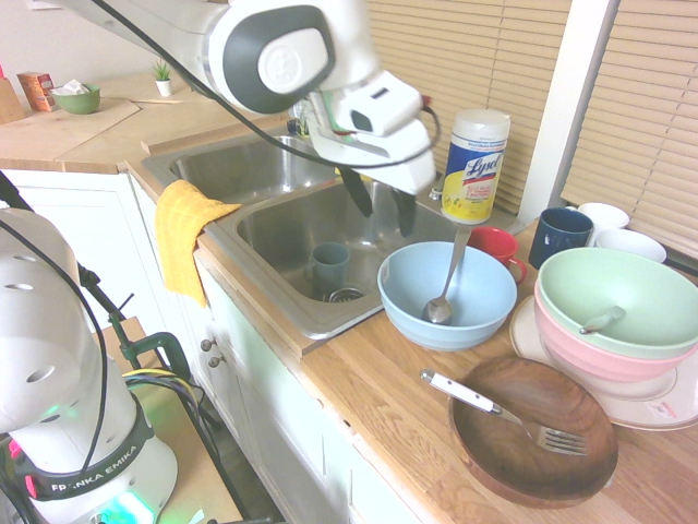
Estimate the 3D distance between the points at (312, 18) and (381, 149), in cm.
15.4
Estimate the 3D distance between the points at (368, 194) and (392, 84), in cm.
18.6
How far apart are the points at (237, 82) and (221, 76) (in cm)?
2.3
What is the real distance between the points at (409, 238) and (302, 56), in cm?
27.4
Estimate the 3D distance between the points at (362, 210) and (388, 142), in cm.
18.6
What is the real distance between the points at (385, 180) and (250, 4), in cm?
22.6
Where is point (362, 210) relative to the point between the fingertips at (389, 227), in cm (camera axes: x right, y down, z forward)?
-3.8, -2.6, 0.9
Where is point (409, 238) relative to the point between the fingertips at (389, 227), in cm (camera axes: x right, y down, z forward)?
2.2, 1.8, -4.1
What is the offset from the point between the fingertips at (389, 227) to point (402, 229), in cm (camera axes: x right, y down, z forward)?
1.2, 0.7, -5.0
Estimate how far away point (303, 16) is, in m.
0.361
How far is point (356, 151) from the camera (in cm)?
51.6
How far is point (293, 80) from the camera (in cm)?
37.6
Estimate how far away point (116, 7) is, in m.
0.378
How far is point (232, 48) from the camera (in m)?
0.353
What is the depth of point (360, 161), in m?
0.522
